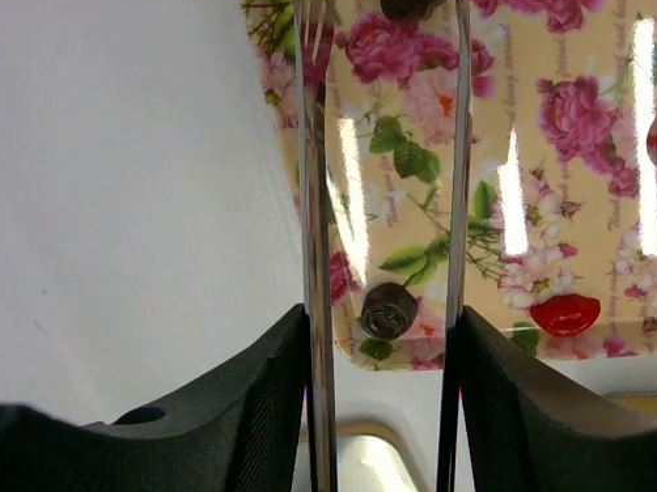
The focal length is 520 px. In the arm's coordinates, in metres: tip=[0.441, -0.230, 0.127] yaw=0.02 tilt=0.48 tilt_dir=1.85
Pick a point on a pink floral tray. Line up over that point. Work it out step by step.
Pink floral tray: pixel (597, 32)
Going straight down, the gripper lands at: (412, 208)
Offset right in the picture ≈ 0.072 m
Offset up in the picture ≈ 0.078 m
Picture right, in the arm's axes = (cos(yaw), sin(yaw)) = (cos(0.02), sin(0.02)) = (1.000, 0.020)
Picture up, in the arm's axes = (-sin(yaw), cos(yaw)) = (-0.020, 1.000)
Move = offset right × picture right + offset up × picture up = 0.072 × (1.000, 0.020) + 0.078 × (-0.020, 1.000) = (0.070, 0.079) m
Goal = tip + move = (0.441, -0.230) + (0.070, 0.079) = (0.511, -0.151) m
Distance to move = √(0.070² + 0.079²) = 0.106 m
Lined up already (within 0.02 m)? 0.106 ≥ 0.02, so no
